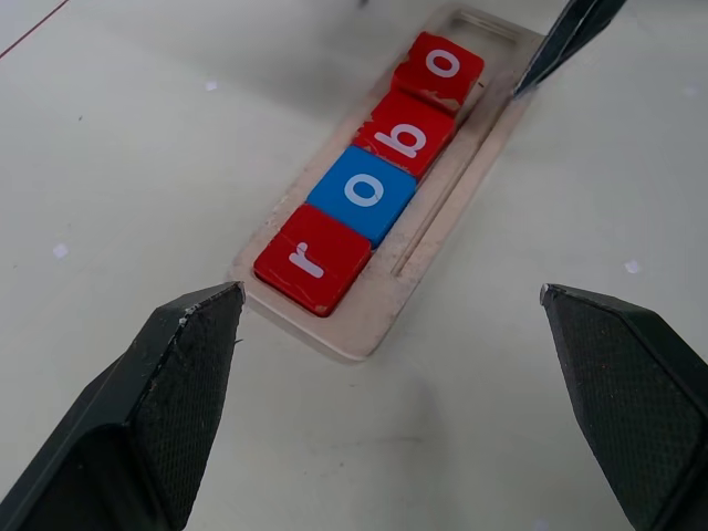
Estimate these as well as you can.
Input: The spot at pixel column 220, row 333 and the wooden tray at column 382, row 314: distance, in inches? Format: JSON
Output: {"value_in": 2.7}
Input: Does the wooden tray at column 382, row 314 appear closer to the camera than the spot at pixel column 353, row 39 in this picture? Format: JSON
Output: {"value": true}
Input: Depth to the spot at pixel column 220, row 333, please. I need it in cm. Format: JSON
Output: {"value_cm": 8.8}
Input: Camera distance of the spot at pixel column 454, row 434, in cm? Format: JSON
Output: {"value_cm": 13.4}
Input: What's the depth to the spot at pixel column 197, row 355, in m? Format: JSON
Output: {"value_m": 0.076}
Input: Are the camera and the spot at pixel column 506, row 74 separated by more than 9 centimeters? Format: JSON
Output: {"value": true}
